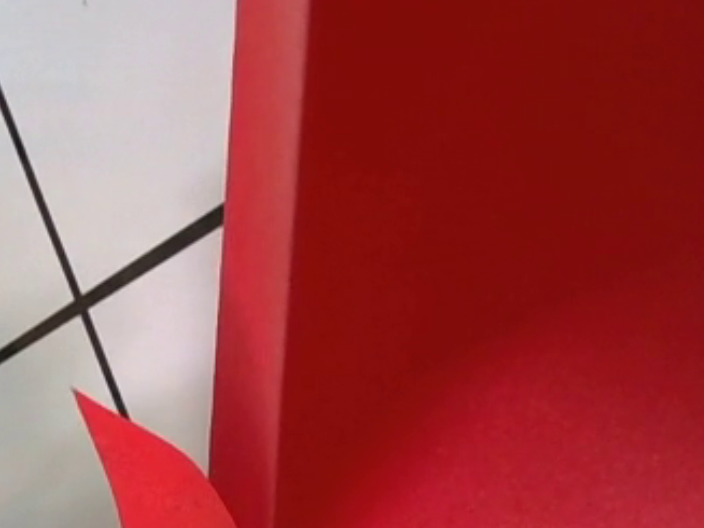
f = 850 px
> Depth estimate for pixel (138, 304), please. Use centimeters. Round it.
approximately 20 centimeters
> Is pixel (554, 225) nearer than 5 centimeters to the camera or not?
no
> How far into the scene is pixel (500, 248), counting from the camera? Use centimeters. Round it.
approximately 12 centimeters
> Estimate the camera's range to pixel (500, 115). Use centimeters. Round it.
approximately 12 centimeters
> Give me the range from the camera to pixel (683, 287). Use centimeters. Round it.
approximately 11 centimeters
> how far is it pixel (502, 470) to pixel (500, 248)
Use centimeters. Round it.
approximately 3 centimeters
